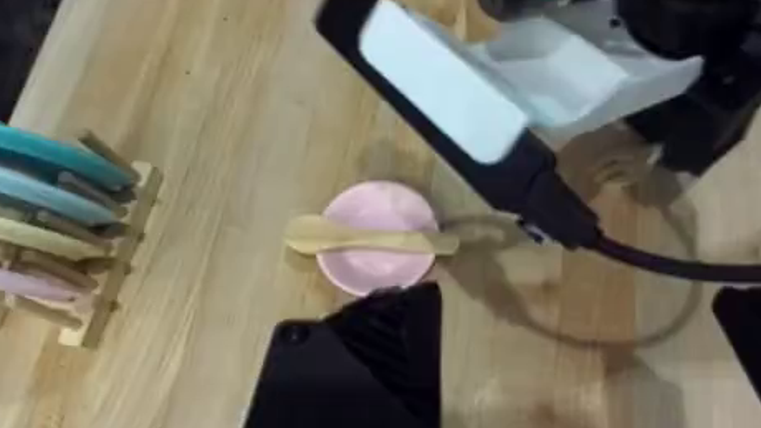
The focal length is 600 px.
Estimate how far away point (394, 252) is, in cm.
38.2
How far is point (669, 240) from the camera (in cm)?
38.5
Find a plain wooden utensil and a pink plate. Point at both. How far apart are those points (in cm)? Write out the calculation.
Plain wooden utensil: at (318, 235), depth ~ 37.8 cm
Pink plate: at (379, 205), depth ~ 39.5 cm
Difference in the image plane ~ 4.2 cm
Depth difference = 39.5 - 37.8 = 1.7 cm
Straight-line distance = sqrt(difference in the image plane**2 + depth difference**2) = sqrt(4.2**2 + 1.7**2) = 4.5 cm
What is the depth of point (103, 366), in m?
0.374
